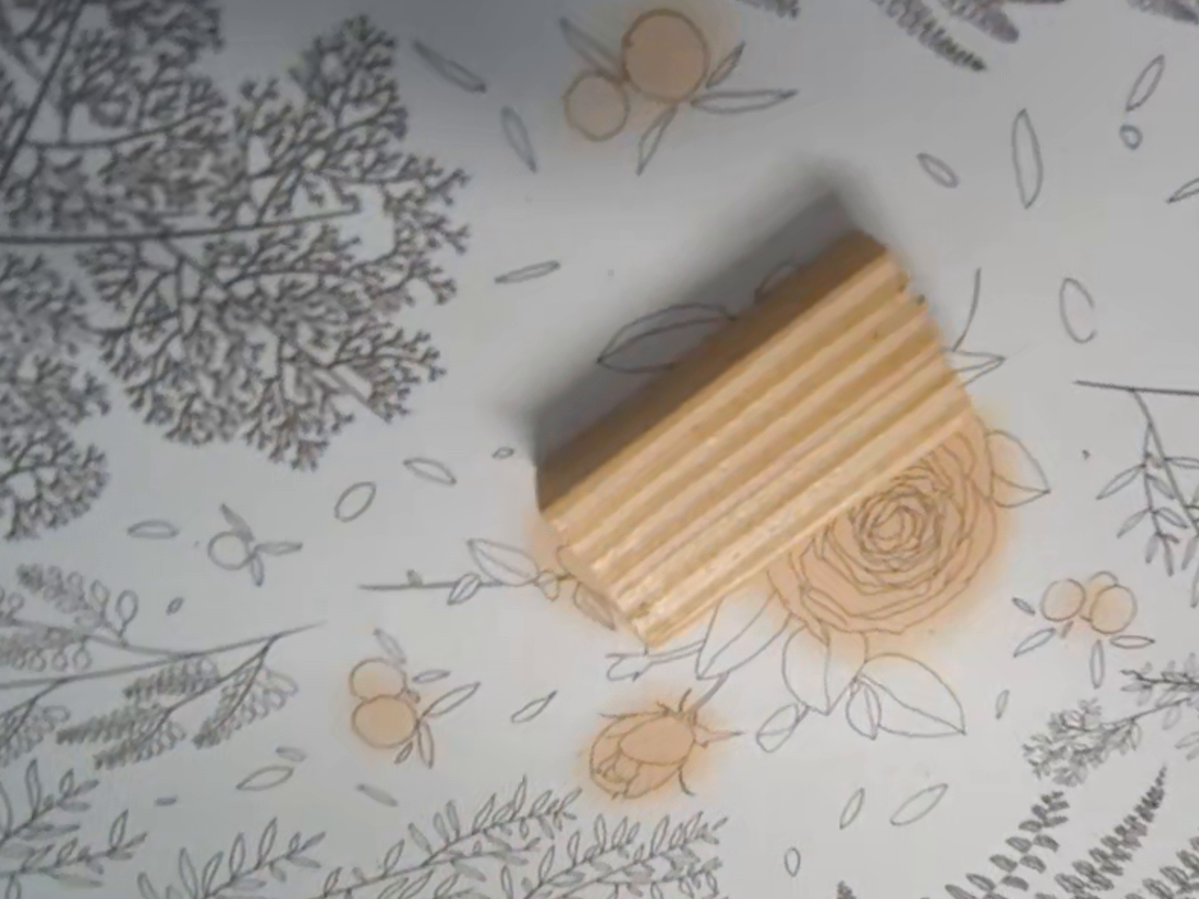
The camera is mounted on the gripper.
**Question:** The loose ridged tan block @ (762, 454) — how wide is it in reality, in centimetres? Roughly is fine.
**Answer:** ~3 cm

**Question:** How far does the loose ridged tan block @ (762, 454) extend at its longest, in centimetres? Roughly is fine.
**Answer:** ~6 cm

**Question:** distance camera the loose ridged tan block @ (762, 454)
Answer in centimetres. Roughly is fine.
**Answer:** ~15 cm

